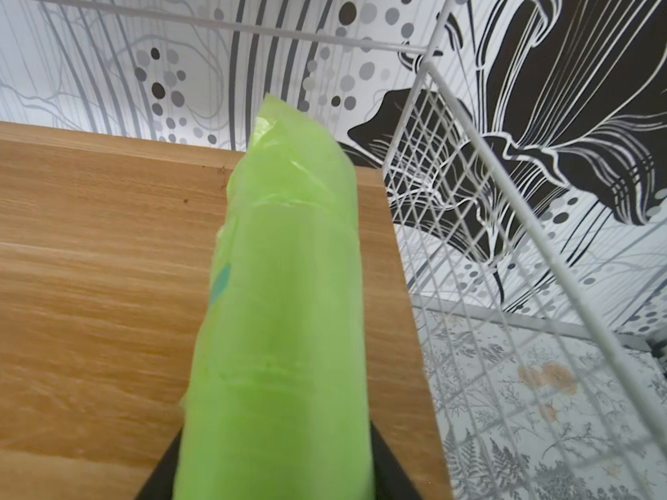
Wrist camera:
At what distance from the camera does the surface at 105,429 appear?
I'd estimate 10.2 cm.
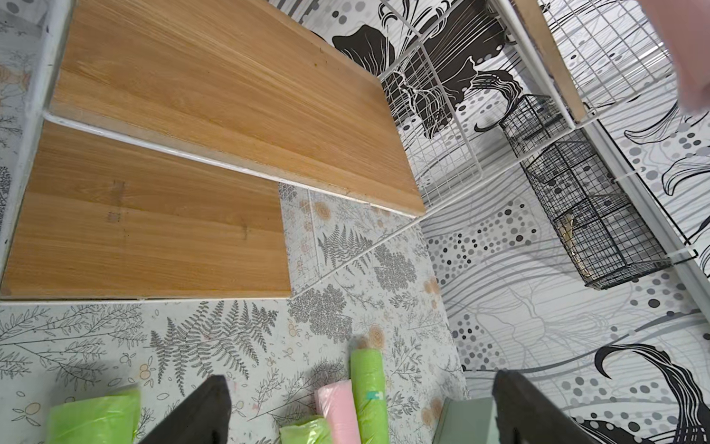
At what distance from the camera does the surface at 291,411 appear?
I'd estimate 42.2 cm.
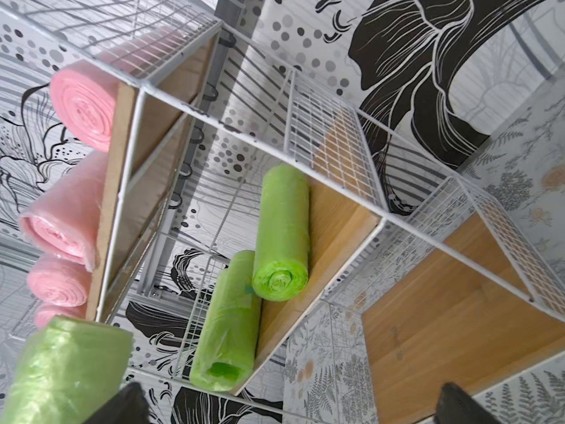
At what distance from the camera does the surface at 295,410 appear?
I'd estimate 66.3 cm.
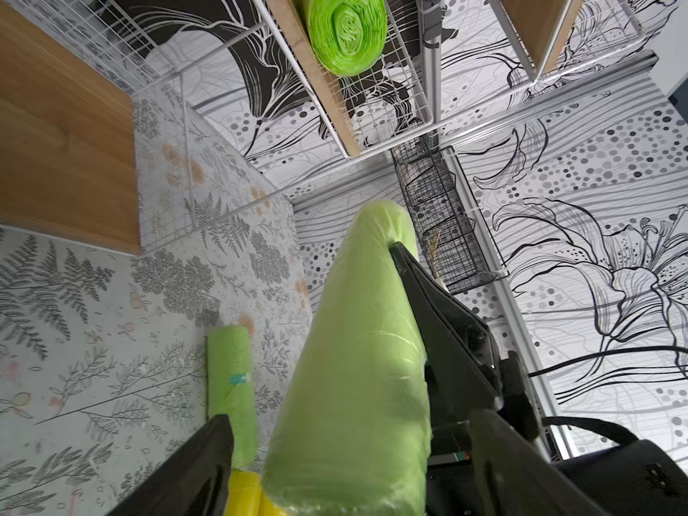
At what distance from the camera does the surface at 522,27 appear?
I'd estimate 22.5 cm.
